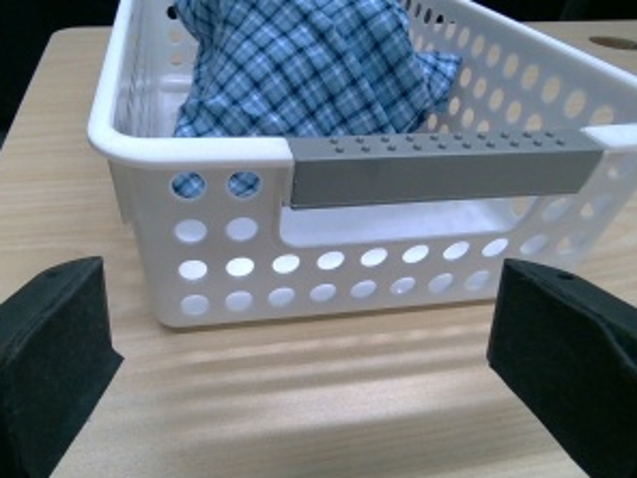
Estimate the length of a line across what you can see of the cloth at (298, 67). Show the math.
Physical span ~ 13.1 cm
Edges: (194, 67), (457, 67)
Apparent span = 457 - 194 = 263 px
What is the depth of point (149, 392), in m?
0.144
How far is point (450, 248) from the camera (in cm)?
15.5
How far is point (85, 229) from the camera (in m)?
0.206
